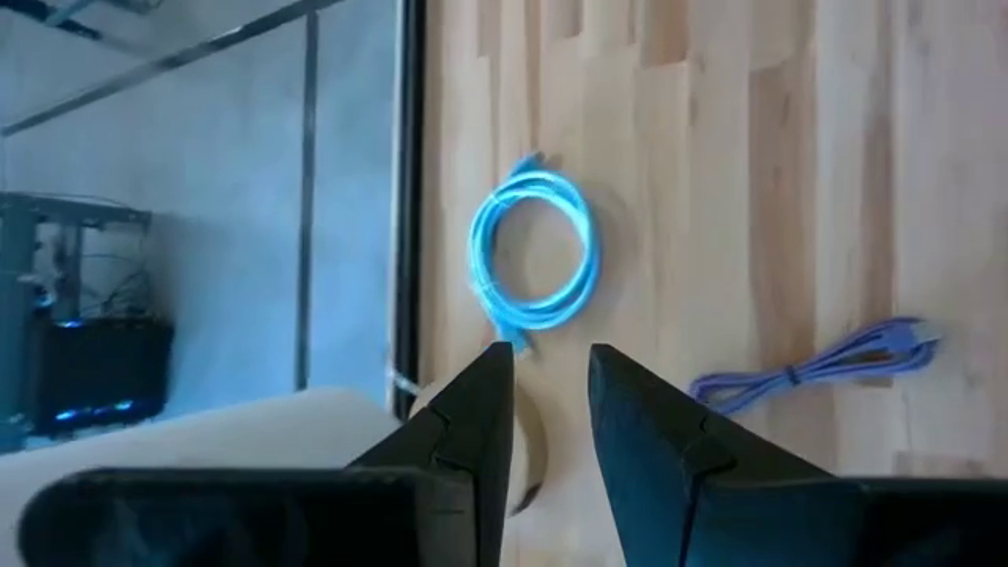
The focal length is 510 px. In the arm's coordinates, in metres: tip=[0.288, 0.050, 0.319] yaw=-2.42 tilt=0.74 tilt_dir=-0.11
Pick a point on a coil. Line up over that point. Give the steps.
Coil: at (536, 259)
Spot straight below the gripper: (747, 375)
Offset right in the picture ≈ -0.171 m
Offset up in the picture ≈ 0.107 m
Picture right, in the arm's axes = (cos(yaw), sin(yaw)) = (cos(-2.42), sin(-2.42)) = (-0.751, -0.661)
Picture up, in the arm's axes = (-sin(yaw), cos(yaw)) = (0.661, -0.751)
Move = offset right * picture right + offset up * picture up = -0.171 * (-0.751, -0.661) + 0.107 * (0.661, -0.751) = (0.199, 0.033) m
New position = tip + move = (0.288, 0.050) + (0.199, 0.033) = (0.487, 0.083) m
Length of the move = sqrt(0.199^2 + 0.033^2) = 0.202 m
Lined up already (within 0.02 m)? 0.202 >= 0.02, so no
